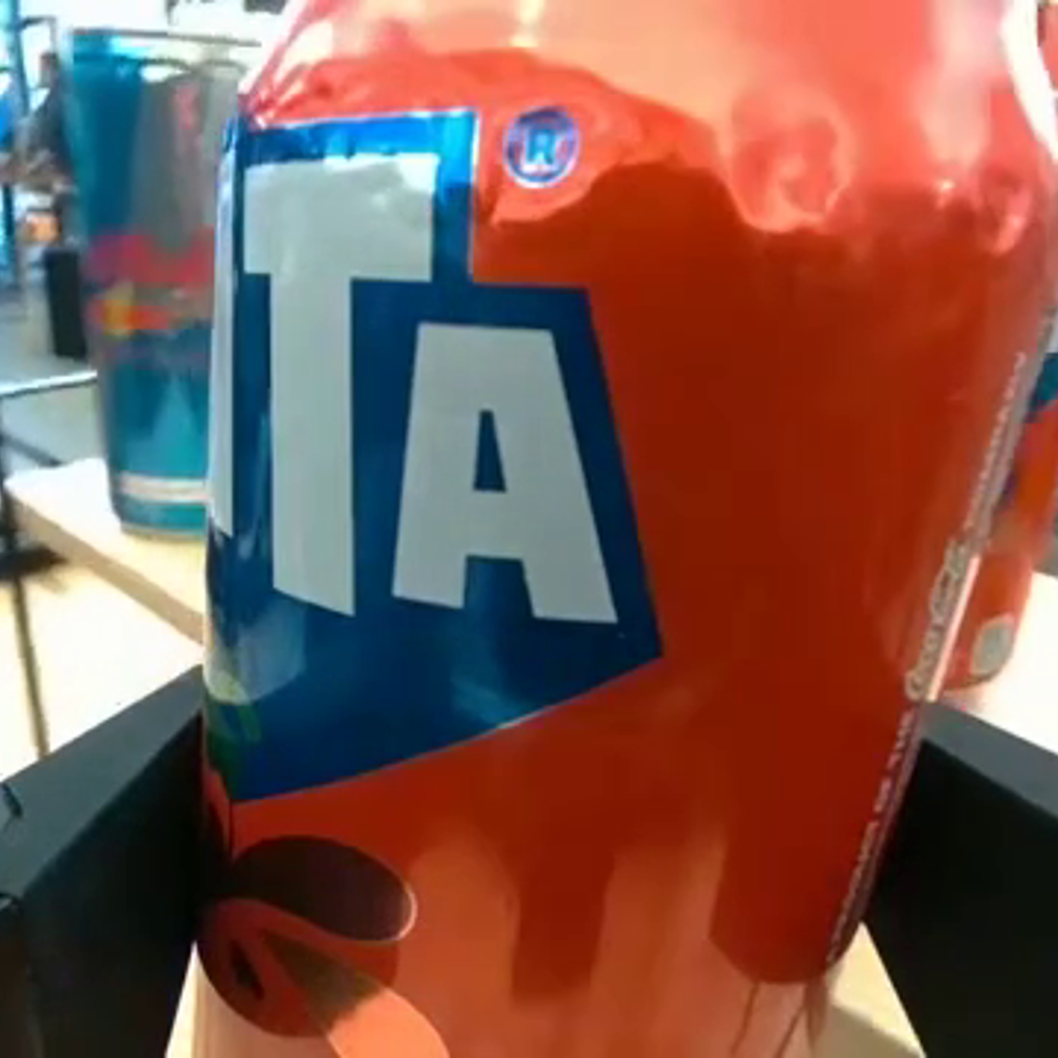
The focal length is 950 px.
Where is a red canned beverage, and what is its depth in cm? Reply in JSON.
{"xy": [642, 254], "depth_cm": 5.3}
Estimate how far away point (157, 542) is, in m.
0.28
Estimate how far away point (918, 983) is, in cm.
8.4
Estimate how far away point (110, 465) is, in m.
0.28
